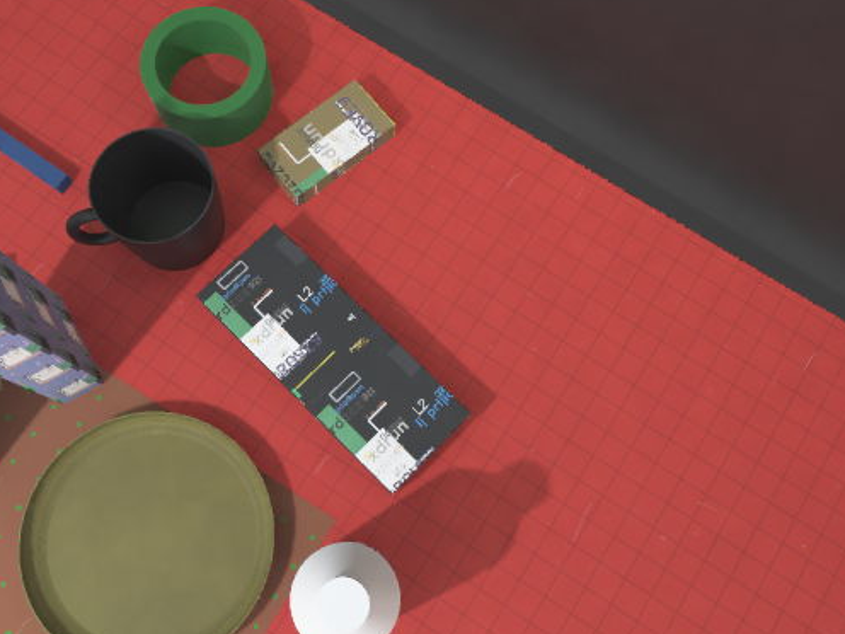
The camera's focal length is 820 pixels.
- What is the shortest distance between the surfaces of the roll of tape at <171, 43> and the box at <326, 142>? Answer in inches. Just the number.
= 1
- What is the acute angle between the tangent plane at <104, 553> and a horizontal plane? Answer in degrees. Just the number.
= 0
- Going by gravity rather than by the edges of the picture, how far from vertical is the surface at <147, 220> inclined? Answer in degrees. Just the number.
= 90
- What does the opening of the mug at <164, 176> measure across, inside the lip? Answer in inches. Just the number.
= 3
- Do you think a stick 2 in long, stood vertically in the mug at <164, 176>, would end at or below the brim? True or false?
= True
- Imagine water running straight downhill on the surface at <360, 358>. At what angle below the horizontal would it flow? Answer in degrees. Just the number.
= 0
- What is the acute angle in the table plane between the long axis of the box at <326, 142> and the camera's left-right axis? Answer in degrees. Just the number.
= 40
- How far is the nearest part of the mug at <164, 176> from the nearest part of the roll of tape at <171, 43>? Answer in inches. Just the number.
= 1
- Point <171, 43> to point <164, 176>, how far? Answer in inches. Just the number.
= 4
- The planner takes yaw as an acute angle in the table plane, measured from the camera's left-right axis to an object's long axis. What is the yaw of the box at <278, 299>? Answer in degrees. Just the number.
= 44
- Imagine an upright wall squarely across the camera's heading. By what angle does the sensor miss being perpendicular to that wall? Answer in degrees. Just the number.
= 16
